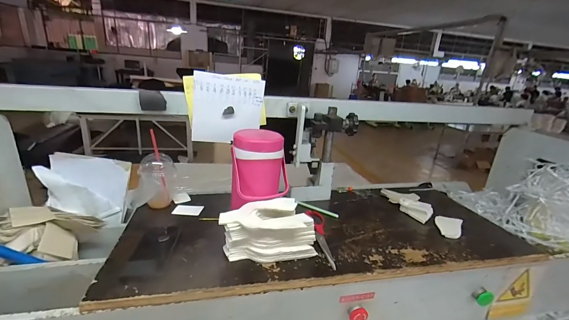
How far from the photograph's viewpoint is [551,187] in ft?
2.60

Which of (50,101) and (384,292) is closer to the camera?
(384,292)

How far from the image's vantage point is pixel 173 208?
0.78m

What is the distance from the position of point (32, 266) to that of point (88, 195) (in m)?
0.26

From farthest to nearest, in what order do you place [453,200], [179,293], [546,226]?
[453,200], [546,226], [179,293]

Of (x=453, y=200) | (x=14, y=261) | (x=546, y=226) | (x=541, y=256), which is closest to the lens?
(x=14, y=261)

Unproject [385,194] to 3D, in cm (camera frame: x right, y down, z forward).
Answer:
(33.8, 11.5, 93.0)

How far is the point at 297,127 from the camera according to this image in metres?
0.82

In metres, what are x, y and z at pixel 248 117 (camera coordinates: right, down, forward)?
(-0.106, -0.125, 0.821)

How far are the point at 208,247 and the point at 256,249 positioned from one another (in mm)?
113

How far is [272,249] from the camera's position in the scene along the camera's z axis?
576 millimetres

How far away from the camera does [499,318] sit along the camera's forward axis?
2.339 feet

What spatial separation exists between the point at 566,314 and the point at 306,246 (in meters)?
0.77

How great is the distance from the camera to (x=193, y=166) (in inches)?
73.36

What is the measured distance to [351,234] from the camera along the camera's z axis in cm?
70.4

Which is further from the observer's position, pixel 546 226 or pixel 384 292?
pixel 546 226

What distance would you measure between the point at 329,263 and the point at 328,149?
0.37 metres

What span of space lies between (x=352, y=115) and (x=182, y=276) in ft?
1.95

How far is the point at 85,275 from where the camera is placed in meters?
0.59

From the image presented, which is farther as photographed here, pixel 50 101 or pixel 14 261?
pixel 50 101

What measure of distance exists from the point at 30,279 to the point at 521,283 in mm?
1118

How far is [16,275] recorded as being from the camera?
567mm

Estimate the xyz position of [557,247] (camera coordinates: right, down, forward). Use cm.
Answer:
(71.9, 22.9, 73.1)
